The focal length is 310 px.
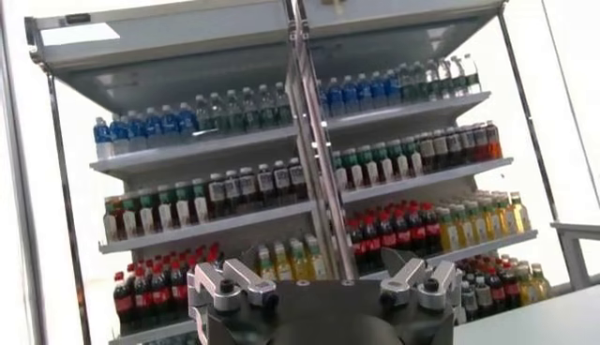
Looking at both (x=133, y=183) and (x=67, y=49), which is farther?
(x=133, y=183)

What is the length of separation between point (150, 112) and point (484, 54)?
2.144 meters

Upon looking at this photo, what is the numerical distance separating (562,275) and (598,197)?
625 mm

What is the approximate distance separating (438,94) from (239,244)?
1.246m

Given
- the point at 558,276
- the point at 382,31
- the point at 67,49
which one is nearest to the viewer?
the point at 67,49

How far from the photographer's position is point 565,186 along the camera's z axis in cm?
212.4

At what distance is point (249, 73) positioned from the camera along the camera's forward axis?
1526 mm

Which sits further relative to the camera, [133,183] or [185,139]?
[133,183]

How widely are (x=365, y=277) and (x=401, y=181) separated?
449 mm

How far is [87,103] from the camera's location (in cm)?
175.3

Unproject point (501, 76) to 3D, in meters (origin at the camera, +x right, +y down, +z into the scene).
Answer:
(1.390, -0.697, 2.121)

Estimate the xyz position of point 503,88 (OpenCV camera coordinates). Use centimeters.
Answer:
(140.6, -61.2, 211.6)

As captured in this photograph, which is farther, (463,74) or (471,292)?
(463,74)

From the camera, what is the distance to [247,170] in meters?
1.342

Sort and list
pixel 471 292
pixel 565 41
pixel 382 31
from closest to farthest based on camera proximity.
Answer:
pixel 471 292
pixel 382 31
pixel 565 41

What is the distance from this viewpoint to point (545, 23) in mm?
2199

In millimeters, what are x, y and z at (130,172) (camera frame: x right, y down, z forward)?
(-808, -21, 1466)

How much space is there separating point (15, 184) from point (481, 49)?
9.913 ft

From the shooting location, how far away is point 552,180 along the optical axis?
2.114m

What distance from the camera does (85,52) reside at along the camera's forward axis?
1176 millimetres

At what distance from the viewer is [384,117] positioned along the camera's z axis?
1449 mm

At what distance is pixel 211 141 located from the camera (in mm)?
1306

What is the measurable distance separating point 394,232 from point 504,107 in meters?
1.432
